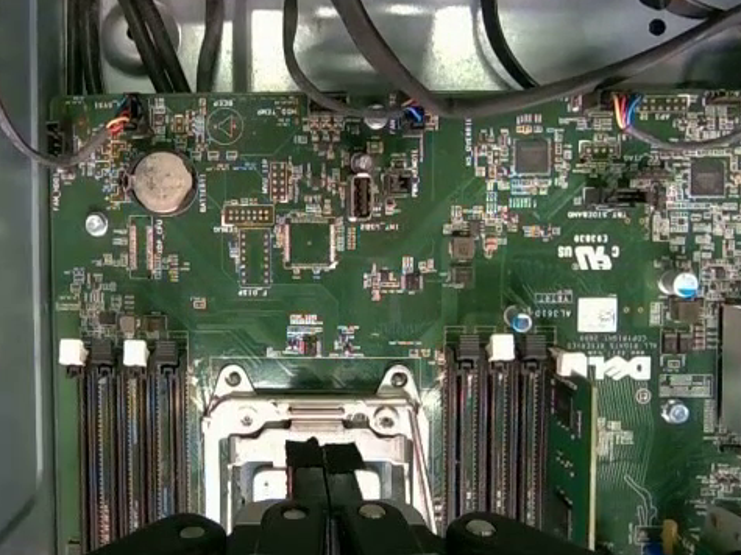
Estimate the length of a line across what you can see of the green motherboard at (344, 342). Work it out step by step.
Physical size ≈ 21.8 cm
Endpoints: (61, 342), (719, 342)
Size in pixels = 719 − 61 = 658 px
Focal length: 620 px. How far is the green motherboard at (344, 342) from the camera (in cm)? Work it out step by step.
Distance from the camera = focal length × physical size ÷ size in pixels = 620 × 21.8 ÷ 658 = 20.5 cm
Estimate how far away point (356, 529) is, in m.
0.103
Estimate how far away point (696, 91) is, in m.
0.204
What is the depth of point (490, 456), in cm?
20.6
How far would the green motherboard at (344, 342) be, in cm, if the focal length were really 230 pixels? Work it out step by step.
Distance from the camera = focal length × physical size ÷ size in pixels = 230 × 21.8 ÷ 658 = 7.6 cm
